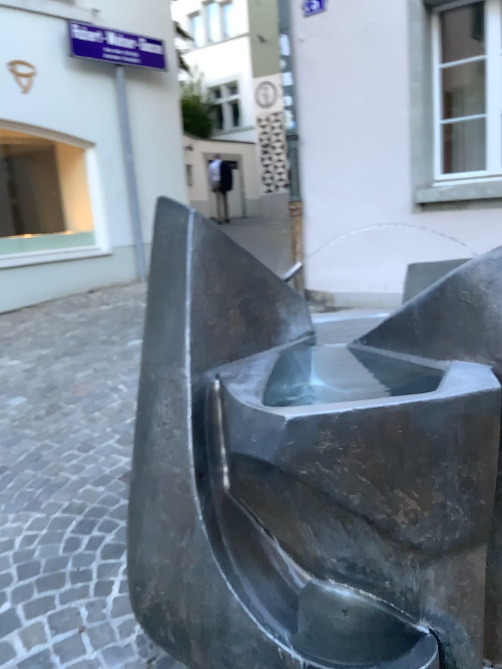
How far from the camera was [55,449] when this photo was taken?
276 cm

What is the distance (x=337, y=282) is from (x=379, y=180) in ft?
2.93

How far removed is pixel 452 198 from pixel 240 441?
12.0 feet

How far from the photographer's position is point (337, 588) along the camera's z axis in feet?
4.44

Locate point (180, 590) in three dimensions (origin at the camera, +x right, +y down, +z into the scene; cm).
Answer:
(-16, 59, 128)

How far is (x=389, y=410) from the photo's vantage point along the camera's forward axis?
39.8 inches

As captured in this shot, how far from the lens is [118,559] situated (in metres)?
1.98

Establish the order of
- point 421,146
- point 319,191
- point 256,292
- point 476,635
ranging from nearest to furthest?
point 476,635 < point 256,292 < point 421,146 < point 319,191

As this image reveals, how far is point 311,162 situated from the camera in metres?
4.84

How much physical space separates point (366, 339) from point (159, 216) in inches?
23.1

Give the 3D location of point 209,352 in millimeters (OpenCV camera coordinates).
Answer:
(-97, 61, 1362)

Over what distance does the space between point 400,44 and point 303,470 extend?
4.13 metres

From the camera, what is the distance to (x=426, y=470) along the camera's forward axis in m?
1.06

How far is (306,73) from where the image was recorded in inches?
186

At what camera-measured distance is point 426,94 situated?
4230mm

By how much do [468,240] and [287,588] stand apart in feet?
11.3

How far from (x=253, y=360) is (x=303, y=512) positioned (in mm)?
412

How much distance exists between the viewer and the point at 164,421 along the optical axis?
4.27 ft

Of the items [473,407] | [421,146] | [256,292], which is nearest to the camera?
[473,407]

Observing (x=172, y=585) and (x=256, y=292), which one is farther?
(x=256, y=292)

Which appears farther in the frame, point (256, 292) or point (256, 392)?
point (256, 292)

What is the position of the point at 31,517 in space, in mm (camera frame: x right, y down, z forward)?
(-858, 747, 2232)

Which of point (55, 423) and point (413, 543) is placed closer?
point (413, 543)
